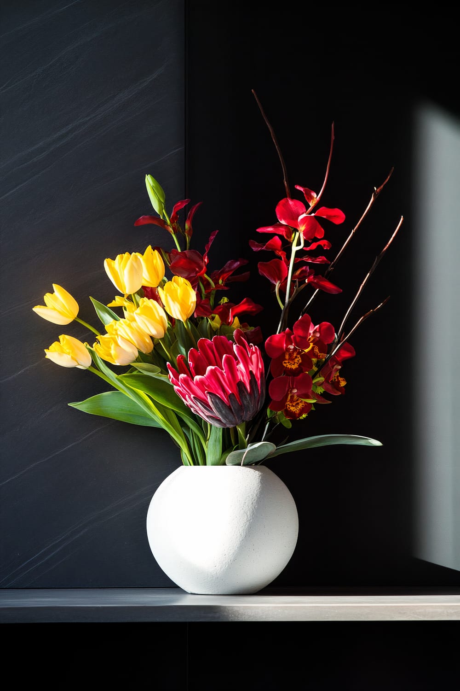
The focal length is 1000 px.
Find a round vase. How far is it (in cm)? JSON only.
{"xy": [223, 528], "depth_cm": 125.3}
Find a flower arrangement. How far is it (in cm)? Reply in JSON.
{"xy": [212, 338], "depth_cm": 127.2}
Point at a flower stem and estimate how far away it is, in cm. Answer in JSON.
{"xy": [290, 278], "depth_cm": 133.4}
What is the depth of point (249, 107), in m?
1.551
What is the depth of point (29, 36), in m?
1.513
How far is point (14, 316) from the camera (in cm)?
145.8
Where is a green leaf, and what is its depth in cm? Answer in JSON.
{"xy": [324, 442], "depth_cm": 133.3}
